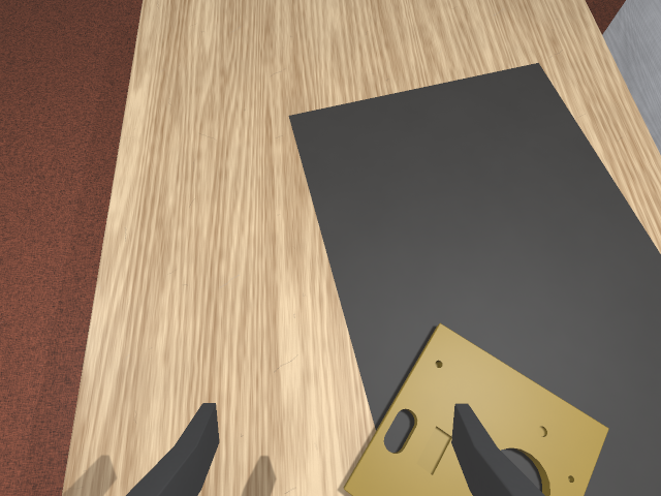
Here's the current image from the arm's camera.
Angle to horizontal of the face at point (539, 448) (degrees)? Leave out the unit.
0
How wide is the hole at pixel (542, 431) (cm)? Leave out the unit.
0.7
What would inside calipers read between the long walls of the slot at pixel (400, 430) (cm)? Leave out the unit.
1.5
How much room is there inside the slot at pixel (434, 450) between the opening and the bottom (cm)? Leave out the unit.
0.4
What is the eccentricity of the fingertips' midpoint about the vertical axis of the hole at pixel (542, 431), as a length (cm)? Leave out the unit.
13.7
